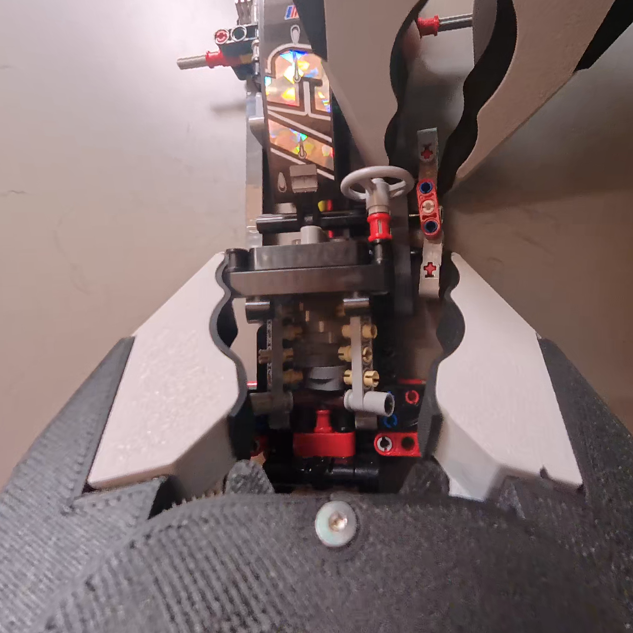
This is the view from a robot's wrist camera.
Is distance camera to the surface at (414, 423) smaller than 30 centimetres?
yes

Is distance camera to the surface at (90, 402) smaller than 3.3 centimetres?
no

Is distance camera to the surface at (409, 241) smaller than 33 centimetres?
yes

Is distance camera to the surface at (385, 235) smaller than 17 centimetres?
yes

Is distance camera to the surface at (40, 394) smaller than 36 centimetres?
yes

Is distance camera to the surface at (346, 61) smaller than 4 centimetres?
no

